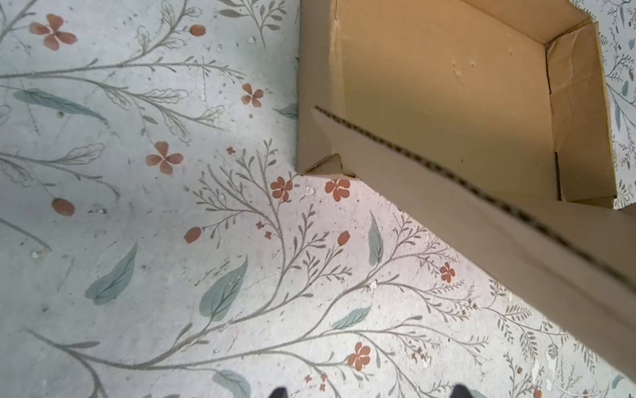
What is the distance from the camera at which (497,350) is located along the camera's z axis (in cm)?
26.5

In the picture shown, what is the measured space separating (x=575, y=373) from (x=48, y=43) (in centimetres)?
44.1

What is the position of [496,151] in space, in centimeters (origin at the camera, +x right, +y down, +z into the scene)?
(15.4, -3.8, 28.8)

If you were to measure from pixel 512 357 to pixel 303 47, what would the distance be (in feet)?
0.88

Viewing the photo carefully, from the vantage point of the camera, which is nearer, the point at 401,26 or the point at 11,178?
the point at 11,178

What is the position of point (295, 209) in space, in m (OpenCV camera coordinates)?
(-0.011, 0.005, 0.206)

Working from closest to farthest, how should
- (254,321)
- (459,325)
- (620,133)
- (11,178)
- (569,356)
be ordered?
(11,178), (254,321), (459,325), (569,356), (620,133)

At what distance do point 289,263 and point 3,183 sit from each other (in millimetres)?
120

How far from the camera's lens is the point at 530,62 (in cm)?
32.6

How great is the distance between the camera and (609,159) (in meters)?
0.29

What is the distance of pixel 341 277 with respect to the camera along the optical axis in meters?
0.21

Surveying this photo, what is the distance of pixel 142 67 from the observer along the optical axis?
18.1 centimetres

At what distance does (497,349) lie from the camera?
26.4 cm

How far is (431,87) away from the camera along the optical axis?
10.28 inches

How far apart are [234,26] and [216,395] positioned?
0.18m

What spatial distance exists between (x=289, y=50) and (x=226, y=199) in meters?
0.09

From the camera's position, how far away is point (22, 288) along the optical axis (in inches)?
6.05

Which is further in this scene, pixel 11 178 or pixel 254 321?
pixel 254 321

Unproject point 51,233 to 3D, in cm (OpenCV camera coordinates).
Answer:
(-10.5, 1.3, 16.0)

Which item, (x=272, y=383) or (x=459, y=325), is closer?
(x=272, y=383)

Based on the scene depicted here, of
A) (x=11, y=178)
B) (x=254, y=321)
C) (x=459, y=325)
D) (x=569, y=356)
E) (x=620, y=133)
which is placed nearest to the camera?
(x=11, y=178)

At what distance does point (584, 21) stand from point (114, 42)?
0.38m

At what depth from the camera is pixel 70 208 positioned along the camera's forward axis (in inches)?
6.43
